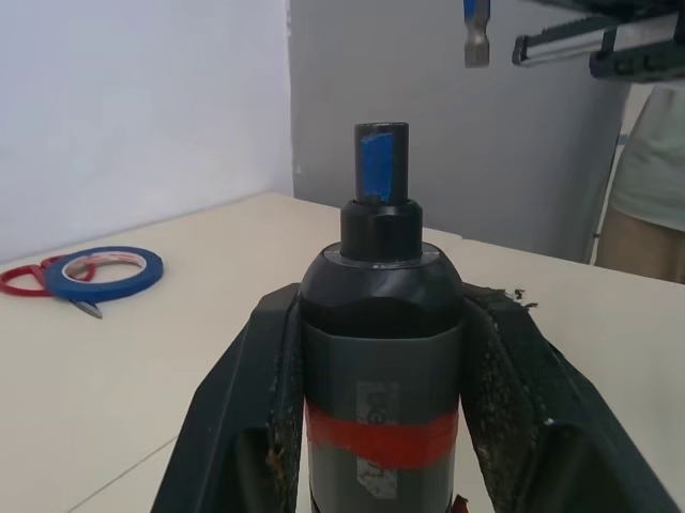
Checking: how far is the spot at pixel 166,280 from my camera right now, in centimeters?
roughly 44.0 cm
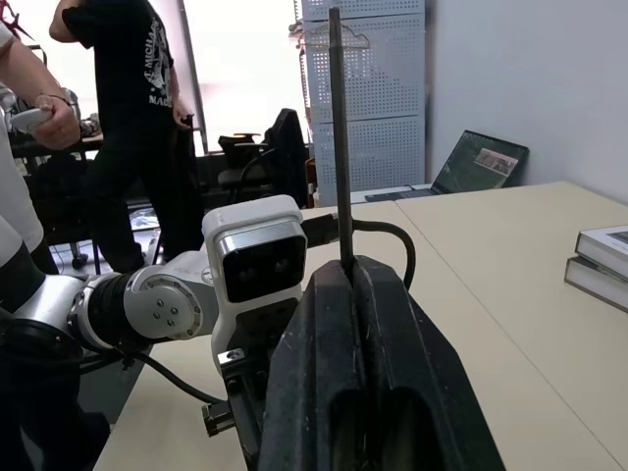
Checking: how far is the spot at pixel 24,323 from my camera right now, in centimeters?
roughly 26.9 cm
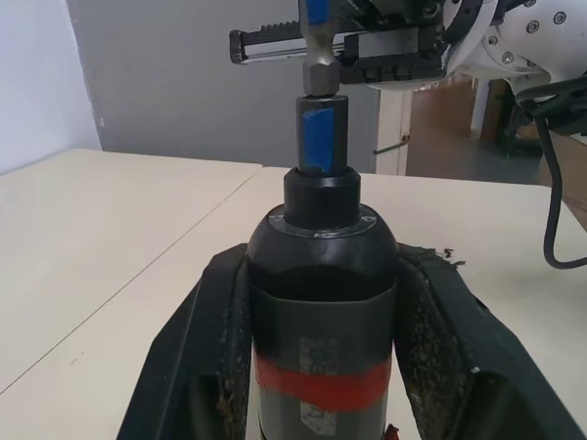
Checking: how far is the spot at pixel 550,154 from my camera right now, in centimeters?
roughly 21.9 cm
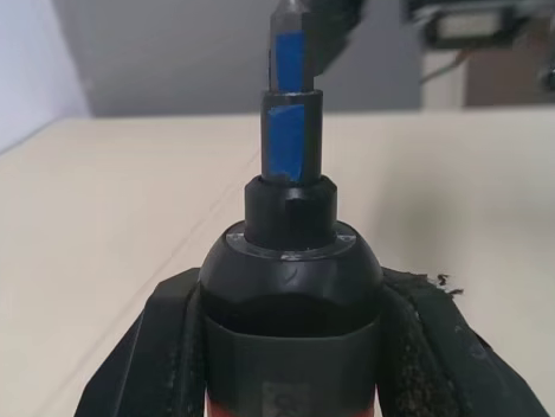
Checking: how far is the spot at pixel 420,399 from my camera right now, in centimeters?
roughly 6.7 cm
